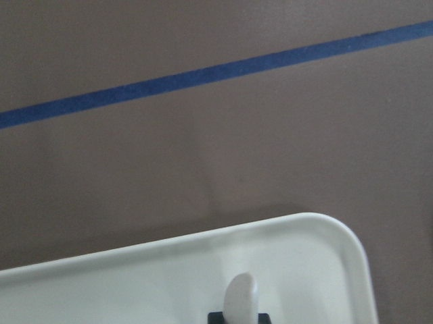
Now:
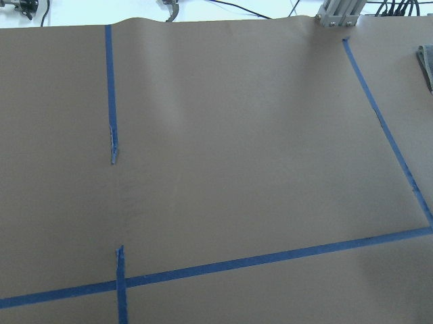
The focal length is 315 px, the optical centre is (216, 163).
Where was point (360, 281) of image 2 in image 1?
[344, 117]
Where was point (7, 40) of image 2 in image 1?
out of view
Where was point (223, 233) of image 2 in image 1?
[78, 46]
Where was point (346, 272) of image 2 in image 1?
[317, 101]
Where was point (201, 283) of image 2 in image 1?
[35, 137]
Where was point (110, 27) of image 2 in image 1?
out of view
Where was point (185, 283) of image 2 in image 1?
[5, 139]
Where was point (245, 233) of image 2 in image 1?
[121, 43]
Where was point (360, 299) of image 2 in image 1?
[340, 148]
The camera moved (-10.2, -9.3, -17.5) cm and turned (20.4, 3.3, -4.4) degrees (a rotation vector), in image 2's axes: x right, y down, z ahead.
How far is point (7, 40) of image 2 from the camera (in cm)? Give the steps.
Same point in image 1: out of view, so can't triangulate
Estimated depth ≈ 47.3 cm
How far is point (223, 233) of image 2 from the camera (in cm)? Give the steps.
Same point in image 1: (78, 46)
Lens distortion: small
With the camera's turn undone = (78, 46) rotated by (-20.4, -3.3, 4.4) degrees = (71, 151)
Disparity in x = 71 − 223 = -152 px
Pixels from centre = 71 − 216 = -145 px
Depth = (focal length × move right − pixels from centre × move ahead) / disparity = (315 × (-10.2) − (-145) × (-17.5)) / (-152) = (-3213 − 2537.5) / (-152) = -5750.5 / (-152) = 37.8 cm
